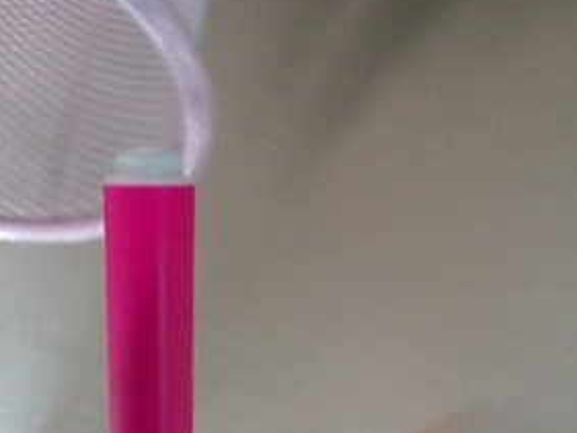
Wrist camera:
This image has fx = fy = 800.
- estimated depth of the surface at (220, 142): 0.295 m
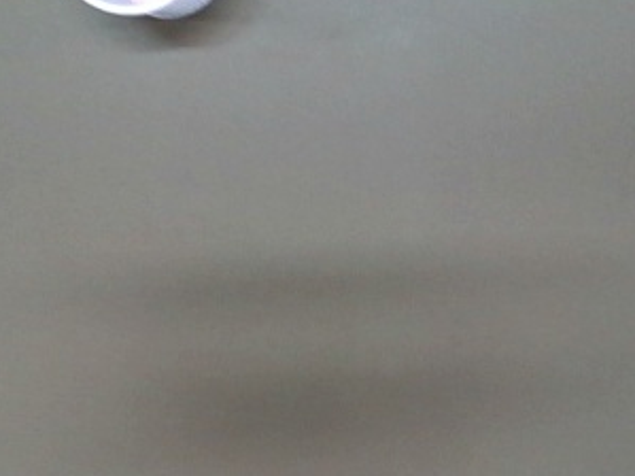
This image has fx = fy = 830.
- estimated depth of the surface at (381, 105): 0.544 m
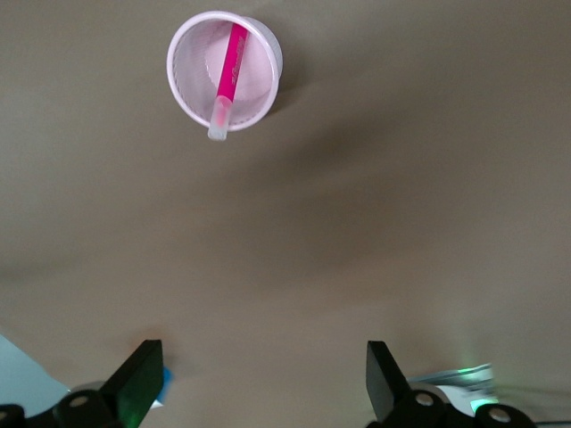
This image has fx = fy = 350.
- estimated depth of the surface at (241, 31): 0.319 m
